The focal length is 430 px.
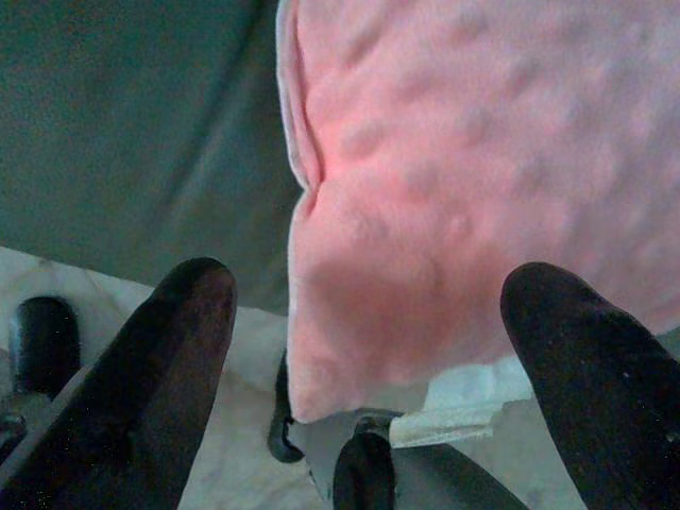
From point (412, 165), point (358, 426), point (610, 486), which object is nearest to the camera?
point (610, 486)

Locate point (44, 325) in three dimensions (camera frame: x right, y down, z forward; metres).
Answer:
(-0.356, 0.080, 0.501)

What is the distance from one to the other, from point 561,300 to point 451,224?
0.042 metres

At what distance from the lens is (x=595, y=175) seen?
0.404 ft

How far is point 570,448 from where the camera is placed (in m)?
0.076

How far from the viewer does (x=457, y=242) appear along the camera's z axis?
0.398 feet

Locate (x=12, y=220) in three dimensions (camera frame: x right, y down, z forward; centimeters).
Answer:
(-12.2, -1.4, 15.5)

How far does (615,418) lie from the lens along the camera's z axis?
65 millimetres

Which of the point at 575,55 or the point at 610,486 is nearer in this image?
the point at 610,486

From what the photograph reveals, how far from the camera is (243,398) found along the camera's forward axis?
62.6 cm

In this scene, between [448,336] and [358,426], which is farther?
[358,426]

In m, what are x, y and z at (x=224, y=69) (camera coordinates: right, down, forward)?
(-0.041, -0.064, 0.145)

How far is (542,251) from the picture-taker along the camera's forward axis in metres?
0.123

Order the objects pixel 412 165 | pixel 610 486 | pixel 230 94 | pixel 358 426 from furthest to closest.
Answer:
1. pixel 358 426
2. pixel 230 94
3. pixel 412 165
4. pixel 610 486

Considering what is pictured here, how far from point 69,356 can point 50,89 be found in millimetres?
492

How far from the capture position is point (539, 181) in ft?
0.382

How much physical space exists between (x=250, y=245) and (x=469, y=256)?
0.090m

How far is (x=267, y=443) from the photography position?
2.120 feet

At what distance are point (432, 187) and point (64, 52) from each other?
0.383 feet

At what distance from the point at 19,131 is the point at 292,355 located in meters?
0.110

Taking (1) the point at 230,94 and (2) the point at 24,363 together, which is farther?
(2) the point at 24,363

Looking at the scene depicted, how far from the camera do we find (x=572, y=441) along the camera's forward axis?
76 mm

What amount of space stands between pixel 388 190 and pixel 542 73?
5.1 centimetres
